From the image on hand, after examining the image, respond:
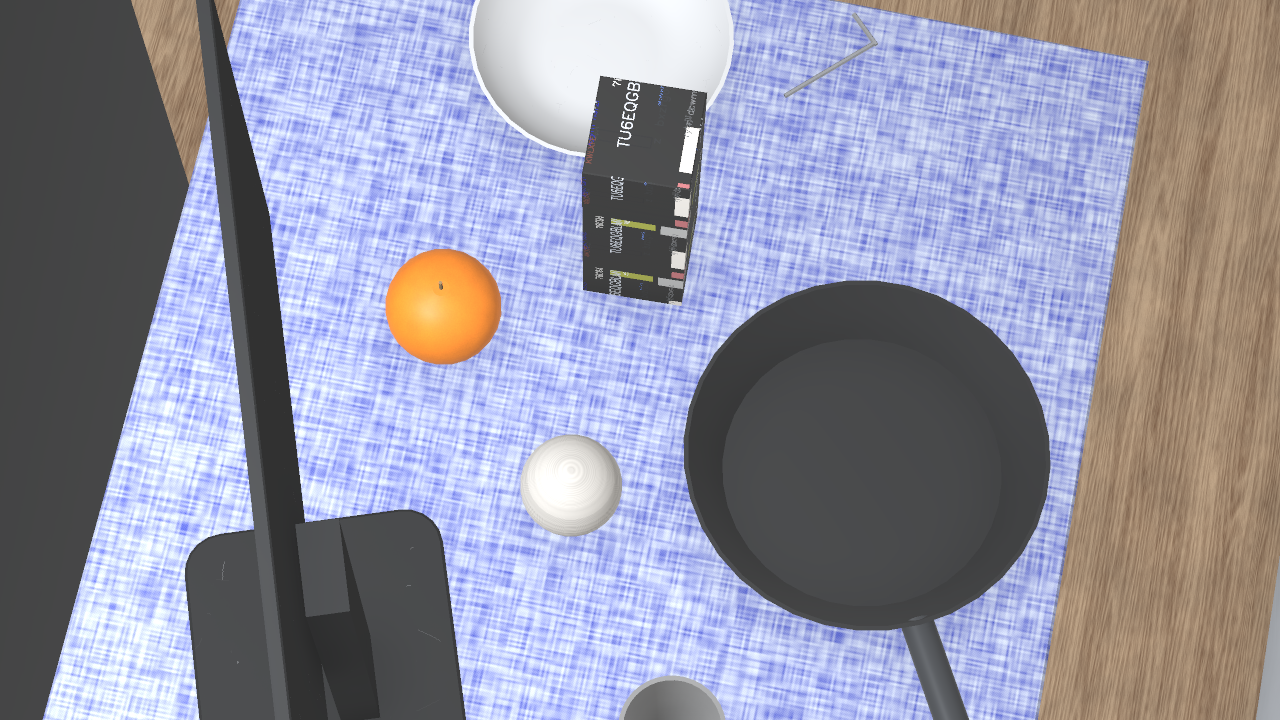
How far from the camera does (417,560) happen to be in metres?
2.089

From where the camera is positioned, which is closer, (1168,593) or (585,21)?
(585,21)

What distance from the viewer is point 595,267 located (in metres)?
2.117

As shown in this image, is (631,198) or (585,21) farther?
(585,21)

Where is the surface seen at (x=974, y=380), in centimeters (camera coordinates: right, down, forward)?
(22.4, 1.4, 213.3)

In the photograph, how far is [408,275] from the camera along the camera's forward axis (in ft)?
6.877

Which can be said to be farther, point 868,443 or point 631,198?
point 868,443

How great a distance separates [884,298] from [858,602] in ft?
0.670

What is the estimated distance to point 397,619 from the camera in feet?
6.809

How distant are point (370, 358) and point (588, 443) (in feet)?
0.575

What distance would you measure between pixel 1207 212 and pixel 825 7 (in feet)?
2.617

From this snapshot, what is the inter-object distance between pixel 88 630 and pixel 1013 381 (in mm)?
629

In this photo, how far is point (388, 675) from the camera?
6.769ft

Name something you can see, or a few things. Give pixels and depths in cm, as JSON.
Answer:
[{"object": "ball", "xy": [571, 485], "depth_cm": 204.9}, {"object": "pan", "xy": [869, 462], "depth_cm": 212.1}]

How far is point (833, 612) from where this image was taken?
2.065 meters

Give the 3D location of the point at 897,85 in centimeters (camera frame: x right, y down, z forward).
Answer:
(17.9, -19.1, 221.6)

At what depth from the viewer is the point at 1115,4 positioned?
298.9 cm

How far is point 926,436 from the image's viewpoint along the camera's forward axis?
2128 millimetres
